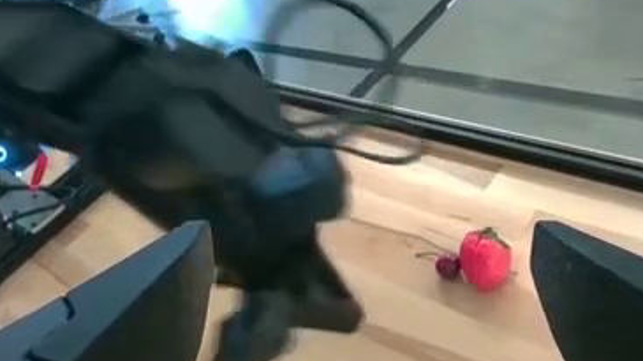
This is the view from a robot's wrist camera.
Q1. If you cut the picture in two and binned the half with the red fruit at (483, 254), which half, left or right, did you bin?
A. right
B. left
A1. A. right

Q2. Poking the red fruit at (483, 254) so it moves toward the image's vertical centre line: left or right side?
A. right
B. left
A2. A. right

